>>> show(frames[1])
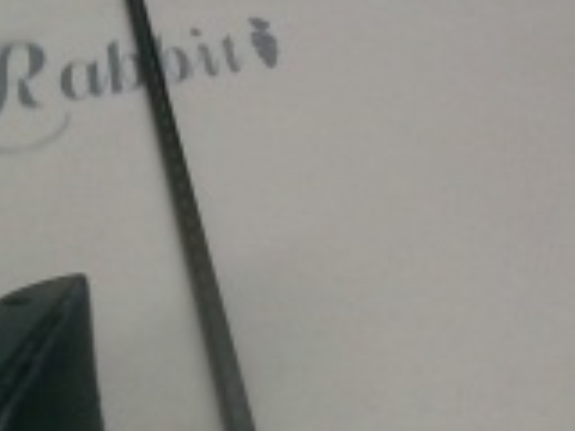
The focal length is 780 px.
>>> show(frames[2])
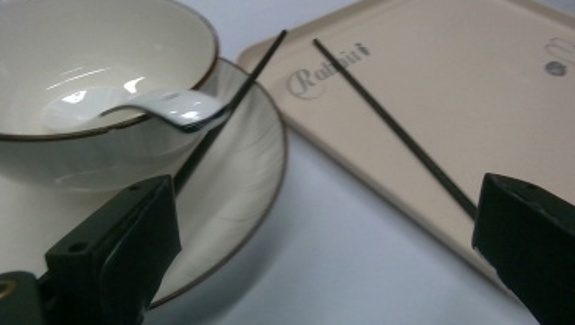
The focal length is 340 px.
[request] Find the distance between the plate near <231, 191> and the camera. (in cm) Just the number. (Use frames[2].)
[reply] 18.3
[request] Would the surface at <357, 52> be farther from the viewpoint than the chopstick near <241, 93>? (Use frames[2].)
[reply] Yes
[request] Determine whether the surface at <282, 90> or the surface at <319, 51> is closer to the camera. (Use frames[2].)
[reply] surface at <282, 90>
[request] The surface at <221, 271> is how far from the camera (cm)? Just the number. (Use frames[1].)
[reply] 17.9
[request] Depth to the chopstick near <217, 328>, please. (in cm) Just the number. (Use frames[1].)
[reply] 16.8
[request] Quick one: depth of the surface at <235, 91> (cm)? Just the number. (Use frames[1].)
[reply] 21.6
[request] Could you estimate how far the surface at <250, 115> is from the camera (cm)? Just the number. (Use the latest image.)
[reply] 20.8
